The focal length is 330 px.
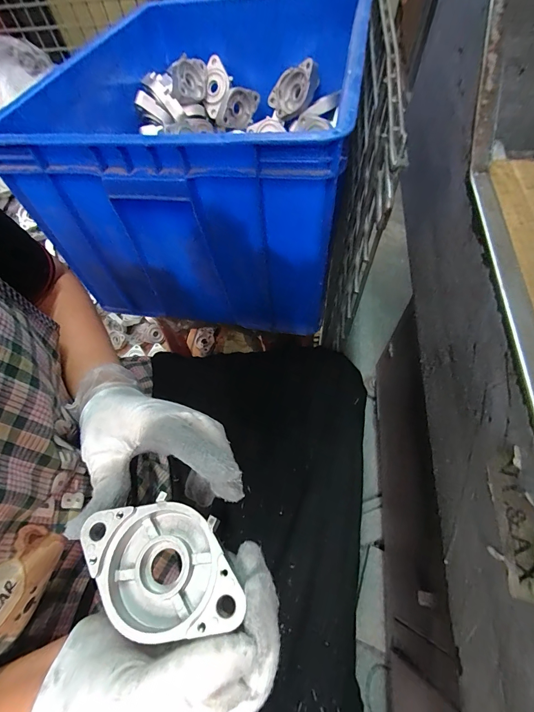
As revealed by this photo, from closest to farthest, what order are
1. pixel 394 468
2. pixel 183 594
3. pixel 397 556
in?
pixel 183 594 → pixel 397 556 → pixel 394 468

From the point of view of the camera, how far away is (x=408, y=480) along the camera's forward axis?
748 millimetres

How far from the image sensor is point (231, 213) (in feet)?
1.22

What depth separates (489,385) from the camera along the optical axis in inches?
9.30

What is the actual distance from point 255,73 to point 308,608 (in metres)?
0.90

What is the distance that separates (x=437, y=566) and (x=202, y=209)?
2.120ft

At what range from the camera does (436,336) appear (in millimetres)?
341

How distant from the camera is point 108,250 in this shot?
450 mm

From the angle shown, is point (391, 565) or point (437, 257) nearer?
point (437, 257)

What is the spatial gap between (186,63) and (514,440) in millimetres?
764

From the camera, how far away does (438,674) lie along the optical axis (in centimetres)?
47.6

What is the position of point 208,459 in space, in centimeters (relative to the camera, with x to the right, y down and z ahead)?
(-3.5, 6.0, 18.7)

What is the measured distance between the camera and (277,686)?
1.161 feet

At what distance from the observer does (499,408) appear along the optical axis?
0.735 ft

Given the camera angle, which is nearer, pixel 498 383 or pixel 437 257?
pixel 498 383

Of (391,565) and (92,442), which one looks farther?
(391,565)

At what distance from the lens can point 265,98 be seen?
0.66 metres

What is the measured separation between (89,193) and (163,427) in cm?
32.2

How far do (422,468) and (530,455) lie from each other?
569mm

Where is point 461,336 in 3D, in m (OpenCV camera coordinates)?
(0.163, -0.016, 0.286)

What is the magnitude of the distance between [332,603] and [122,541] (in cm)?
32.5

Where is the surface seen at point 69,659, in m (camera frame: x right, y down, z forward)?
(-0.110, 0.168, 0.171)

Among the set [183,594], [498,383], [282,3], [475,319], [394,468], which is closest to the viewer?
[183,594]
